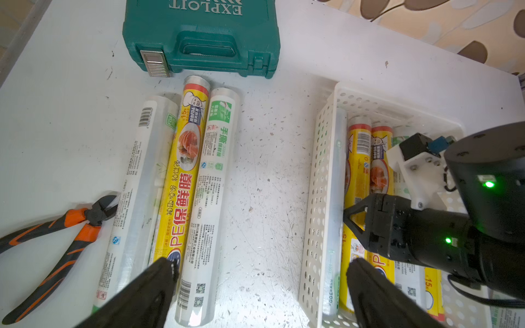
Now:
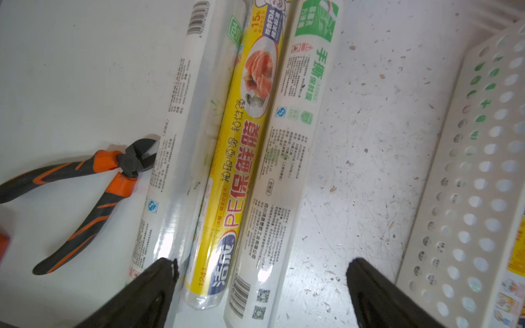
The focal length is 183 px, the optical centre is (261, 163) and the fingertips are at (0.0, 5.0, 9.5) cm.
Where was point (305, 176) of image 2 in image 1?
[222, 202]
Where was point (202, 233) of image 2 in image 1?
[154, 254]
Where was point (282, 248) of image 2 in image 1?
[212, 252]
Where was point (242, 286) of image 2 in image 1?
[185, 286]
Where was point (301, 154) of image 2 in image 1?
[218, 189]
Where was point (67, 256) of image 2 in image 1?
[36, 301]
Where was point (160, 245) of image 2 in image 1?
[123, 267]
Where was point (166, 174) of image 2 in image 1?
[125, 216]
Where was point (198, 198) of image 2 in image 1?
[150, 230]
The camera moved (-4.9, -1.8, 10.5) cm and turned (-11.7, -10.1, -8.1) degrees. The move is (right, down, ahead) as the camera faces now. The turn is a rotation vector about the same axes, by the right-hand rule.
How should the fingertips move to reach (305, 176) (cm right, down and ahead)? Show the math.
In image 1: (222, 202)
Lens distortion: small
Without the rotation = (222, 202) rotated by (11.7, 10.1, 8.1) degrees = (253, 160)
Disparity in x = 253 - 305 = -52 px
Pixels from centre = 253 - 261 = -8 px
Depth = (focal length * move right - pixels from centre * move ahead) / disparity = (183 * (-4.9) - (-8) * 10.5) / (-52) = (-896.7 - (-84)) / (-52) = -812.7 / (-52) = 15.6 cm
Right of the camera = (x - centre x) * depth / focal length = (305 - 261) * 15.6 / 183 = 3.8 cm
Down from the camera = (y - centre y) * depth / focal length = (176 - 163) * 15.6 / 183 = 1.1 cm
Offset = (right, down, depth) - fingertips = (3.8, 1.1, 15.6) - (0.0, 5.0, 9.5) = (3.8, -3.9, 6.1) cm
If I closed now, would that point be between the fingertips? no
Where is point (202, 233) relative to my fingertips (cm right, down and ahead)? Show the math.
In image 1: (154, 254)
Lens distortion: small, but non-square pixels can throw off triangulation
Depth ~ 16.2 cm
Right of the camera ~ -5.2 cm
Down from the camera ~ 5.8 cm
Offset = (right, down, depth) - fingertips = (-5.2, 5.8, 16.2) - (0.0, 5.0, 9.5) = (-5.2, 0.8, 6.7) cm
If I closed now, would that point be between the fingertips? no
